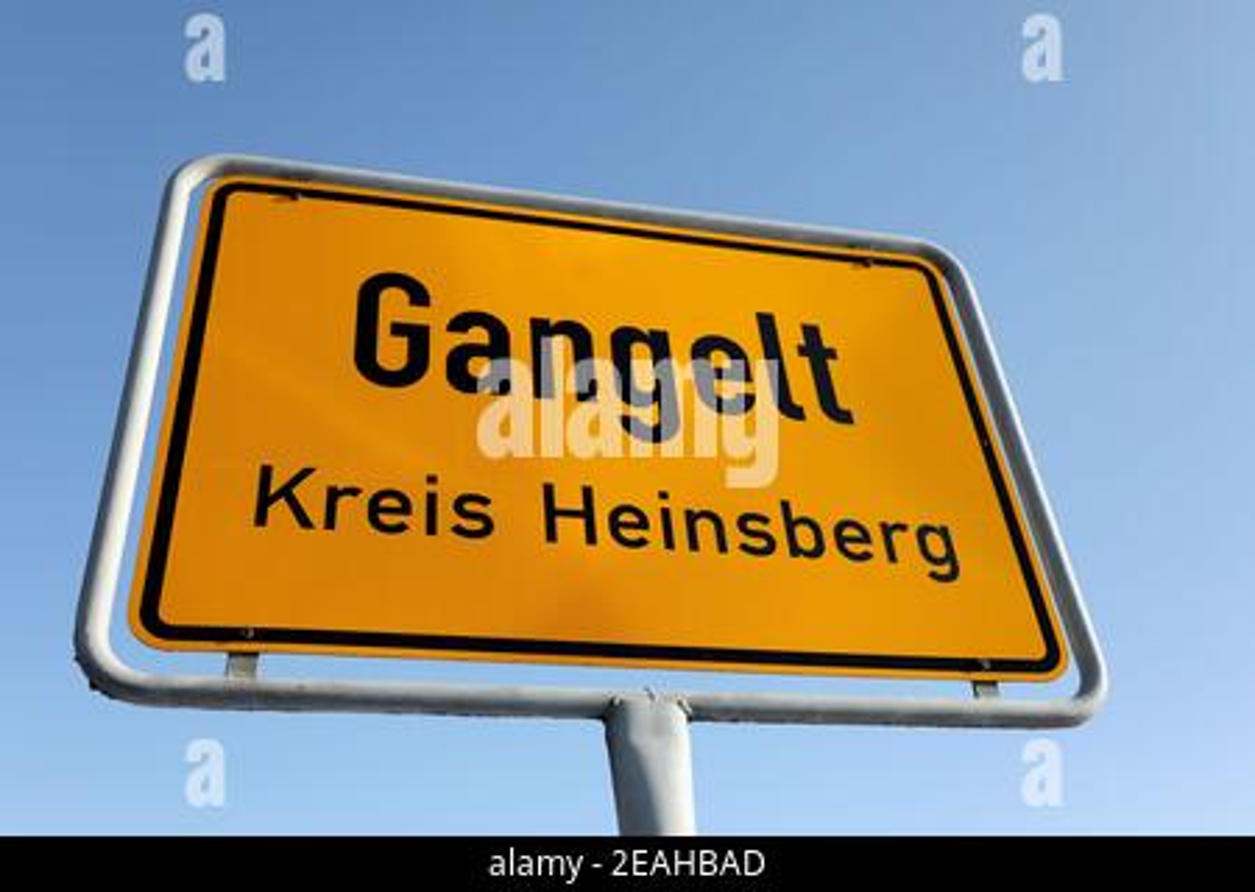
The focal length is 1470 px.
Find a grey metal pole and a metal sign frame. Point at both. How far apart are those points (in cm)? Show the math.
Grey metal pole: at (651, 767), depth ~ 153.4 cm
Metal sign frame: at (620, 709), depth ~ 156.3 cm
Offset in the image plane ~ 6.5 cm
Depth offset = 156.3 - 153.4 = 2.9 cm
Straight-line distance = sqrt(offset in the image plane**2 + depth offset**2) = sqrt(6.5**2 + 2.9**2) = 7.1 cm
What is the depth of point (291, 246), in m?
1.94
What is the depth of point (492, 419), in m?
1.81
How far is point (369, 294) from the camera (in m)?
1.91
